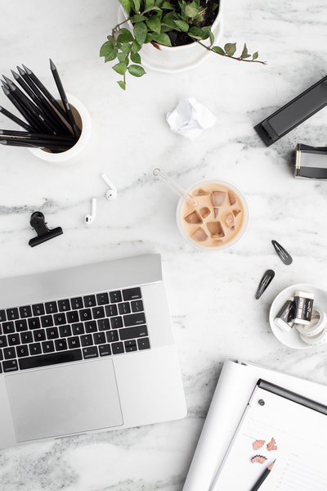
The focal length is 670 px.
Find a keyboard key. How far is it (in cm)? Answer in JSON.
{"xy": [50, 359], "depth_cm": 96.4}
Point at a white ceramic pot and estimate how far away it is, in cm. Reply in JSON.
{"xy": [78, 145], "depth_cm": 91.6}
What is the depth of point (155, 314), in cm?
95.2
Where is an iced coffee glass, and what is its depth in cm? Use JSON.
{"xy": [212, 215], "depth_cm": 94.7}
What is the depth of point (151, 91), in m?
0.981
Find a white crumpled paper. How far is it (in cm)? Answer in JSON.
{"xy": [190, 118], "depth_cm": 96.8}
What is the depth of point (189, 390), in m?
1.004
